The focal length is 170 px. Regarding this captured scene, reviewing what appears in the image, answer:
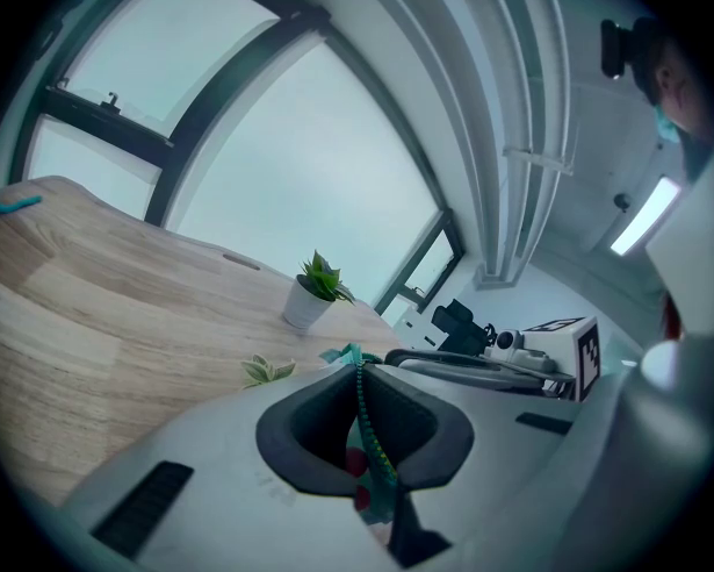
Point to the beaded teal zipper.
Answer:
[368,426]

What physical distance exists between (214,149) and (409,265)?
5.103ft

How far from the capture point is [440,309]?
1702 millimetres

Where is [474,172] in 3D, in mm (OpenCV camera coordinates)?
(803, -766, 937)

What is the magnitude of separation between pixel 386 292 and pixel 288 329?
1.32m

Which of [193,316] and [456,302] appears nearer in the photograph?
[193,316]

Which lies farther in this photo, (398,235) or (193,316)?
(398,235)

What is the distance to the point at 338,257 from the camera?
1.15 meters

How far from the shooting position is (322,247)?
1.03 metres

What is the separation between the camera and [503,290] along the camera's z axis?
240.8cm

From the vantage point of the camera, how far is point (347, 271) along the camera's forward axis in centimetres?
126.4

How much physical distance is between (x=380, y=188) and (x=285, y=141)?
62.7 cm

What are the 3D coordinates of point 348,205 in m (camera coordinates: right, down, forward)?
(-0.047, -0.478, 0.977)

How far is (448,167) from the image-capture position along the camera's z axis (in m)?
0.95

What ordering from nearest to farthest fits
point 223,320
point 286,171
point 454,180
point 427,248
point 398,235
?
1. point 223,320
2. point 286,171
3. point 454,180
4. point 398,235
5. point 427,248

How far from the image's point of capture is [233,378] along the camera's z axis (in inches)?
7.42

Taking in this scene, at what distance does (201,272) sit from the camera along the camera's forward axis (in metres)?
0.31

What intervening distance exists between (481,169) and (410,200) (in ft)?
1.94
